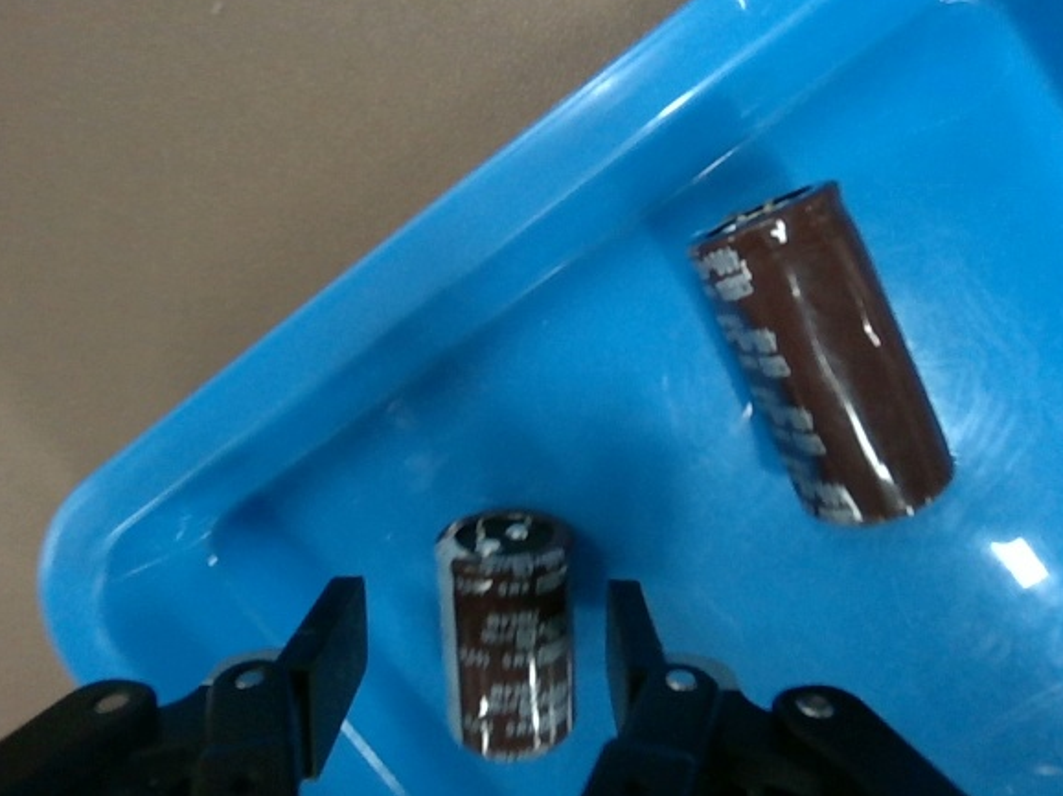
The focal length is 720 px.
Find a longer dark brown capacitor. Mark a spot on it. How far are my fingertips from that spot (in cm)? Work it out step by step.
Where the fingertips would meet: pixel (483, 639), depth ≈ 16.4 cm
Longer dark brown capacitor: pixel (821, 353), depth ≈ 12.8 cm
Forward = object depth − fingertip depth = 12.8 − 16.4 = -3.6 cm
Right of the fingertips ≈ 6.3 cm
Down from the fingertips ≈ -6.5 cm
Total distance = √(forward² + right² + down²) = √((-3.6)² + 6.3² + (-6.5)²) = 9.7 cm
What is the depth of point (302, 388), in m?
0.136
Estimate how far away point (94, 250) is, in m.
0.170
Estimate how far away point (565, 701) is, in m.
0.155
